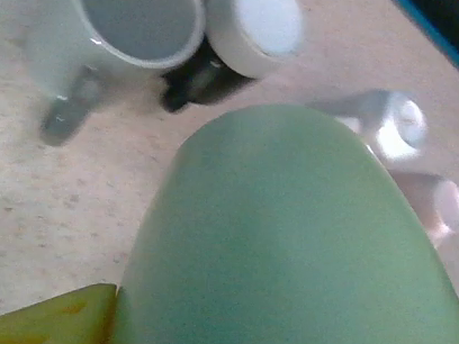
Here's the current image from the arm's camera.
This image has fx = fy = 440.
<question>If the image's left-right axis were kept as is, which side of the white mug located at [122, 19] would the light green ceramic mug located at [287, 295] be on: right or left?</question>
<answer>right</answer>
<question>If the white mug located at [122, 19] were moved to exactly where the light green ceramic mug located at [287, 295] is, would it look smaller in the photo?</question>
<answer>no</answer>
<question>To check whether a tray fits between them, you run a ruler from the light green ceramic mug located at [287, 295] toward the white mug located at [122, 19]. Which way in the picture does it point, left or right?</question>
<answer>left</answer>
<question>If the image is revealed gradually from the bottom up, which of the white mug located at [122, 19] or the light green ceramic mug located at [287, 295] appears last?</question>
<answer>the white mug</answer>
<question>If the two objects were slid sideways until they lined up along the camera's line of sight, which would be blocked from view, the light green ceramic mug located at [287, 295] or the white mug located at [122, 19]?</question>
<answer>the white mug</answer>
